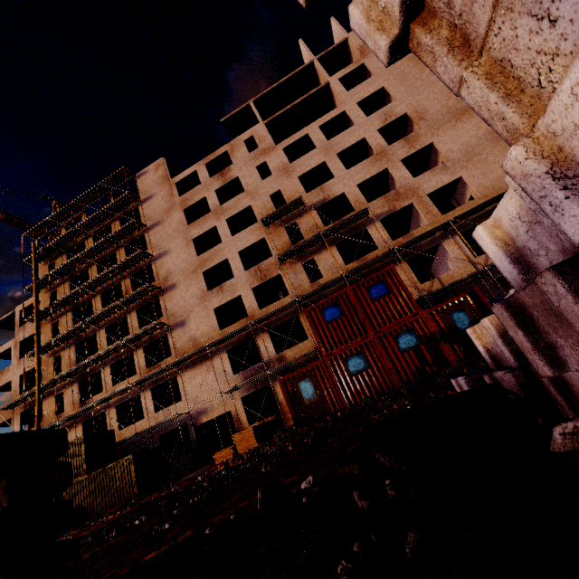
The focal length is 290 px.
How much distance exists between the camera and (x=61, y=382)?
28688 mm

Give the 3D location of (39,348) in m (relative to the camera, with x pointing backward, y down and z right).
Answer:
(-28.31, 5.80, -24.46)

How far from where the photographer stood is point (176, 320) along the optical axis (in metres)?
26.8

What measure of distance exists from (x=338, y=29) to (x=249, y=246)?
26107mm

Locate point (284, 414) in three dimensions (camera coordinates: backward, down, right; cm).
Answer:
(-2134, 924, -37)

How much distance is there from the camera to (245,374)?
23.2 m

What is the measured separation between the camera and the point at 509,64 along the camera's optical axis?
0.97 metres

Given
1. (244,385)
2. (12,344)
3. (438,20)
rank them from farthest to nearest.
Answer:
(12,344) → (244,385) → (438,20)

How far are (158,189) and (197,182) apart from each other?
172 inches

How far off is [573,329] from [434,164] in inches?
1183

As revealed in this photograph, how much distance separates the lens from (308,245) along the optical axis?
23750mm

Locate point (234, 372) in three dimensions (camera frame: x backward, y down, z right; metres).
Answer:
(-24.80, 7.09, -4.69)

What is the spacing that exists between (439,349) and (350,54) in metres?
34.2

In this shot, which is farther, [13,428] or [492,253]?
[13,428]

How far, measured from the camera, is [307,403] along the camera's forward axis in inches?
526

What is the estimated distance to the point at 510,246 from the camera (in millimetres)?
1402

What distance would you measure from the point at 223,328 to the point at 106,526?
18057mm

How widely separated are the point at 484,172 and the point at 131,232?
3320 cm

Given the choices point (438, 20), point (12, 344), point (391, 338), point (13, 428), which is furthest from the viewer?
point (12, 344)

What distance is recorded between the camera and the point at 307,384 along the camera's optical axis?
13.6 m

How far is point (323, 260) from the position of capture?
23812 millimetres

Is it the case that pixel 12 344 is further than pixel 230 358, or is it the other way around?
pixel 12 344

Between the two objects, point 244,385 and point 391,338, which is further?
point 244,385
